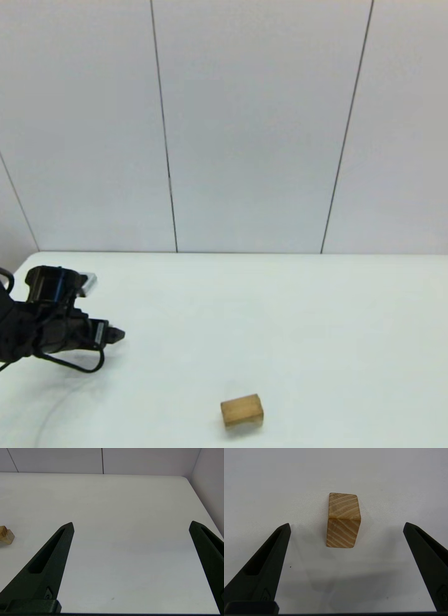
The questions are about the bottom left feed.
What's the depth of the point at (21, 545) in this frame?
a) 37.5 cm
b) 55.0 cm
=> a
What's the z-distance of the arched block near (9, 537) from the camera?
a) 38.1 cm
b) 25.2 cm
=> a
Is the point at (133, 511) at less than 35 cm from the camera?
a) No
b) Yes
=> a
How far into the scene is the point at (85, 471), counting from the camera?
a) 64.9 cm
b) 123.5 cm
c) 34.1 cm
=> a
